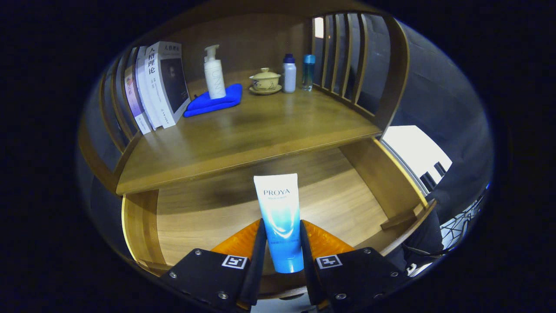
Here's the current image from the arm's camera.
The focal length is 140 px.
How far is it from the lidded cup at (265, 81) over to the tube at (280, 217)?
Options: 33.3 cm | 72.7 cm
33.3 cm

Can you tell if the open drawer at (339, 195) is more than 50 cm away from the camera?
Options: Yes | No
No

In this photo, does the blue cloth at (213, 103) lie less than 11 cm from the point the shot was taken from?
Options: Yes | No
No

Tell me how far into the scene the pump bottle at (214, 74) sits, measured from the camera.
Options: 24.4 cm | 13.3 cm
24.4 cm

